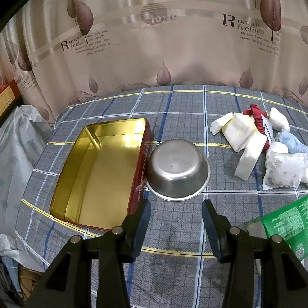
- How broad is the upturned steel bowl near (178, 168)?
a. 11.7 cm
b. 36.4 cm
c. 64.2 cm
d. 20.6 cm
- a
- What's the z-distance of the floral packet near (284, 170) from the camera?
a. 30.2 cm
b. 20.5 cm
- b
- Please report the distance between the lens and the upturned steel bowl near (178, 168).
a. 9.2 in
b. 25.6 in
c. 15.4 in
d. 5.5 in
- a
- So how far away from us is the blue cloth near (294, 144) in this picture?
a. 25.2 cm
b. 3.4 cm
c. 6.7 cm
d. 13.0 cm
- a
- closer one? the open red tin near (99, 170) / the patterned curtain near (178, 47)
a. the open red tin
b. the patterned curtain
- a
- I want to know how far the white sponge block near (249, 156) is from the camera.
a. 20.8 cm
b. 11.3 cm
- a
